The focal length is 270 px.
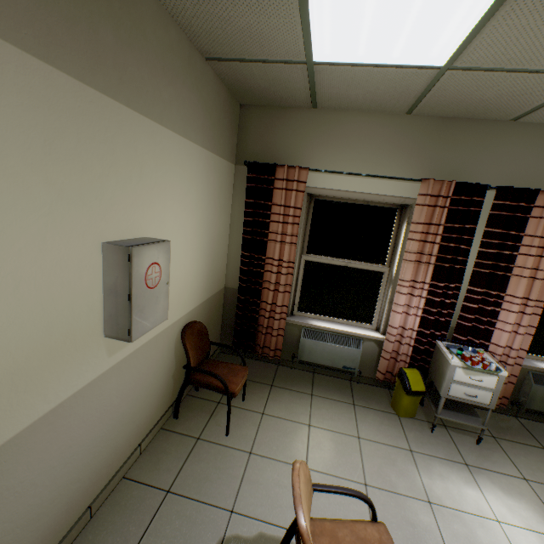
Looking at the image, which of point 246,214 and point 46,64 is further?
point 246,214

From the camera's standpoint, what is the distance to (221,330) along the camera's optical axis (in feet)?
12.9

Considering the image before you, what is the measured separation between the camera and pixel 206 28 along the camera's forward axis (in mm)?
1890

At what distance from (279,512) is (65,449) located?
4.93 feet

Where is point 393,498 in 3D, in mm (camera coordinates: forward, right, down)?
(2189, 982, 1823)

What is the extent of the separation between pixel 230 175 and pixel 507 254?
3.20 meters

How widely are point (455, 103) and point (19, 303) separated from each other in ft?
11.6

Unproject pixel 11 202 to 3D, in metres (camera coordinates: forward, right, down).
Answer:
(1.07, -1.03, -0.27)

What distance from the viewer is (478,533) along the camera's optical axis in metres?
2.01

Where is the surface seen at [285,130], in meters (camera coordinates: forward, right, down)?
(3.23, 0.16, -1.68)

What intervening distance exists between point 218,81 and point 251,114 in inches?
27.0

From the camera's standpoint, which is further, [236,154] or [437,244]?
[236,154]

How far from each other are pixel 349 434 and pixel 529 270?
2550mm

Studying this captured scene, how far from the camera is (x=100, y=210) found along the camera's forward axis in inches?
59.2

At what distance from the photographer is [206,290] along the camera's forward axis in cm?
319

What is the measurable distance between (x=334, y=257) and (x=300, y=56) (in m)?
2.19

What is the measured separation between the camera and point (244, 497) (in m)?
2.06

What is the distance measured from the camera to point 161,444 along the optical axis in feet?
7.88

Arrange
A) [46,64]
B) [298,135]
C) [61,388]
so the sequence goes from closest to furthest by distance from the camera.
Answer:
[46,64] < [61,388] < [298,135]

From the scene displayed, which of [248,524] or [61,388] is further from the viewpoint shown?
[248,524]

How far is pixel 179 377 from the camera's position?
2844 millimetres

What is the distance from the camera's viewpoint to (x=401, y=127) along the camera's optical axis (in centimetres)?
300

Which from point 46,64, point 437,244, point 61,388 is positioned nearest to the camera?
point 46,64
